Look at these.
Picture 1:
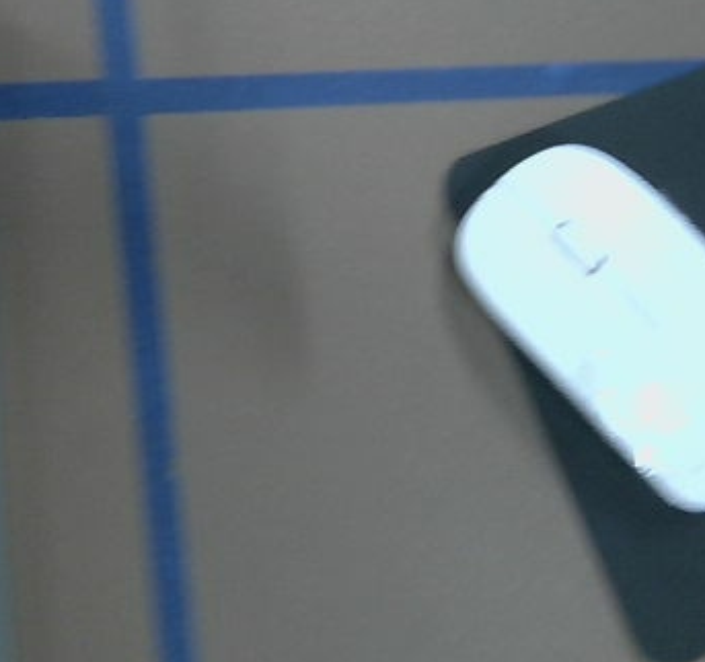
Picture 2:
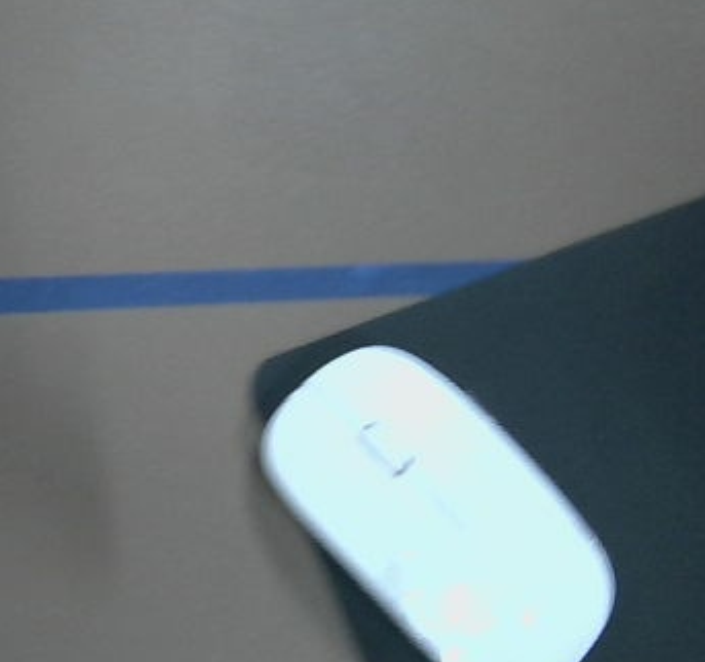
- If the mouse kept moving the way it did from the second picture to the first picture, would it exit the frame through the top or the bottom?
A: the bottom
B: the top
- B
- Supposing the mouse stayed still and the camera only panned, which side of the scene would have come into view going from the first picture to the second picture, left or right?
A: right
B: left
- A
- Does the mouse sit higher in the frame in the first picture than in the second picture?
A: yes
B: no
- A
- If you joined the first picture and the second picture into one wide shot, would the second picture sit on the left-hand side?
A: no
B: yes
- A
